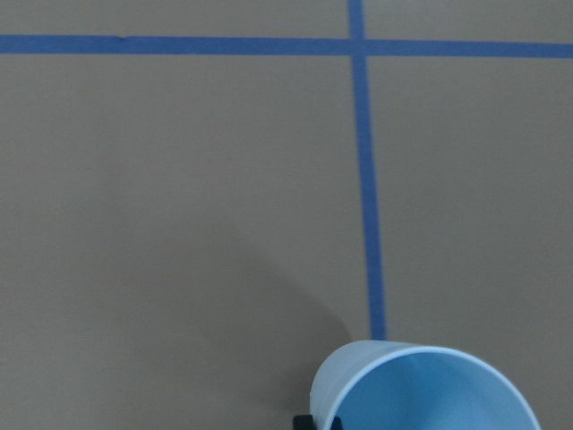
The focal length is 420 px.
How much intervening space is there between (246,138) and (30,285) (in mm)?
138

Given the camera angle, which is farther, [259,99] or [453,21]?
[453,21]

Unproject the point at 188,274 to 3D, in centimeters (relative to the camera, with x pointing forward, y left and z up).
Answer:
(23.0, 5.4, -3.2)

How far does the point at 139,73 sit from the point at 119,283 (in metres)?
0.115

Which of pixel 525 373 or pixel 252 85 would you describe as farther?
pixel 525 373

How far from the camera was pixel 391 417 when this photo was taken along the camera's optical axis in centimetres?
22.3

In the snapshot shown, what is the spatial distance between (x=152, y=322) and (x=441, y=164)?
197mm

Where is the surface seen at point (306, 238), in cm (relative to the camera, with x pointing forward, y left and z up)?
(24.4, -1.2, -1.3)

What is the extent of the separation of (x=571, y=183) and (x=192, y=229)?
254 millimetres

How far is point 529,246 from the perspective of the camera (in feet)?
0.896

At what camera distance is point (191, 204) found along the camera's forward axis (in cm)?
23.1

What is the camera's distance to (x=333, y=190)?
24.8cm

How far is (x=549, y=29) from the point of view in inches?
11.12

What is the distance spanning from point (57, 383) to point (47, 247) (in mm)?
71

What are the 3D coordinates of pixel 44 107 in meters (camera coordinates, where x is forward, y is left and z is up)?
(0.218, 0.127, 0.057)

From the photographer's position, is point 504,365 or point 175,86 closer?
point 175,86

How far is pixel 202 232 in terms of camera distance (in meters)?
0.232

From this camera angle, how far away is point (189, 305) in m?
0.229

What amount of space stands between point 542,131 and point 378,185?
0.124m

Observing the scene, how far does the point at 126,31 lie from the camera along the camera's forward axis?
8.93 inches

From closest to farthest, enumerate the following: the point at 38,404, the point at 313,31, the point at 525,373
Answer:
1. the point at 38,404
2. the point at 313,31
3. the point at 525,373

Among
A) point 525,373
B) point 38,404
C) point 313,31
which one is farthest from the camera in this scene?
point 525,373

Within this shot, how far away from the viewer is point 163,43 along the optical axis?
0.757 ft
